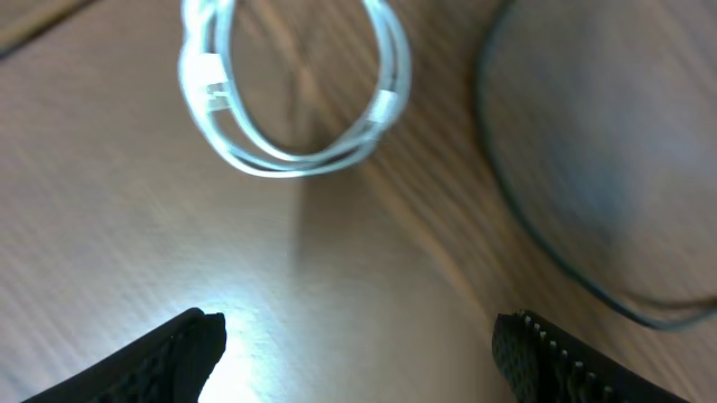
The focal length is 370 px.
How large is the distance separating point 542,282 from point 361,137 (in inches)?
5.00

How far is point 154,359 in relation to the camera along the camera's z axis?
7.1 centimetres

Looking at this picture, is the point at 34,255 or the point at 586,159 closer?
the point at 34,255

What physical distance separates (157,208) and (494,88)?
0.604ft

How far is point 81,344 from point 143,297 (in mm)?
35

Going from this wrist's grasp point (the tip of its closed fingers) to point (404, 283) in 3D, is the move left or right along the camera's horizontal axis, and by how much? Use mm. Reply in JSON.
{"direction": "right", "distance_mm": 24}

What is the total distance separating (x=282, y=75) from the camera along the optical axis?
183 mm

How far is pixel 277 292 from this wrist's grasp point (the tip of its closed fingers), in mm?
96

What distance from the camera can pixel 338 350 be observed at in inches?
7.26

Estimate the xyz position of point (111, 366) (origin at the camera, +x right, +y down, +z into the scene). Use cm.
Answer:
(-4.4, 2.9, 6.3)

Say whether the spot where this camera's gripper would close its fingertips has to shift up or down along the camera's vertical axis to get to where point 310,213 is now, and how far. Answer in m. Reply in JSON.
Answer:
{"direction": "up", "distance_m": 0.028}

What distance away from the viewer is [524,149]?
0.652 ft

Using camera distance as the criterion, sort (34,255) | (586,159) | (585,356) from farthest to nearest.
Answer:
(586,159) > (34,255) > (585,356)

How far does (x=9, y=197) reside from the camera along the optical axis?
16.7cm

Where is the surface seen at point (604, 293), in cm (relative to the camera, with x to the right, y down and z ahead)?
(13.7, 5.2, 20.4)

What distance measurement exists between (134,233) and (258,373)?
3.57 inches

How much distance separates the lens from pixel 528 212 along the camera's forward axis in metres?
0.198

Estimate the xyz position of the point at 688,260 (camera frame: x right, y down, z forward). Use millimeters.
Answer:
(191, 34, 211)

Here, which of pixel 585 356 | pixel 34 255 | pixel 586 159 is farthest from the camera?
pixel 586 159

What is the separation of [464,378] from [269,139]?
0.161 m

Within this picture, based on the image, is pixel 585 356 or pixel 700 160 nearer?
pixel 585 356

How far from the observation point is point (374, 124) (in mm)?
189

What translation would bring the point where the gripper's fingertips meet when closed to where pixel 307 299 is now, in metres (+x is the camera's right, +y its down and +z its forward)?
(-0.026, 0.015, 0.088)

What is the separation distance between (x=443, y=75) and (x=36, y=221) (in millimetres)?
211

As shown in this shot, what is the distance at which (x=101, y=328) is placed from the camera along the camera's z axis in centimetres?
17.1

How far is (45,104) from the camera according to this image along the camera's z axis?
169 millimetres
